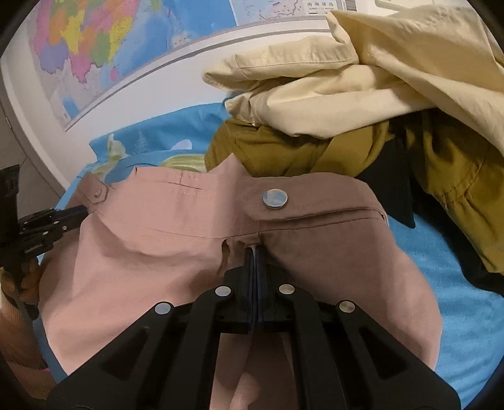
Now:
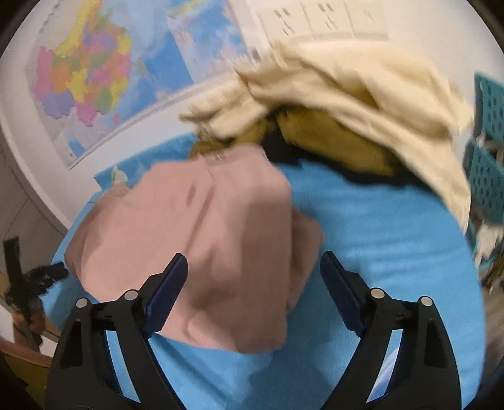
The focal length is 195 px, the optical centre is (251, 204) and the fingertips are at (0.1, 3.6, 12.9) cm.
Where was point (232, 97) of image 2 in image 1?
[328, 59]
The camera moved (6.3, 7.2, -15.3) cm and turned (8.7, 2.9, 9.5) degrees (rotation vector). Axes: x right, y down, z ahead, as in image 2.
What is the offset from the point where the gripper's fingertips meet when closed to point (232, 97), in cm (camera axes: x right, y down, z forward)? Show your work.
Same point in image 1: (328, 59)
Lens distortion: too large to triangulate
Depth by eye ≈ 26.7 cm
Right of the camera ≈ -3.0 cm
Down from the camera ≈ -16.5 cm
From the fingertips = (right, down, depth) − fingertips = (-3.0, -16.5, 26.7) − (0.1, 3.6, 12.9) = (-3.1, -20.1, 13.8) cm
Between the fingers? no
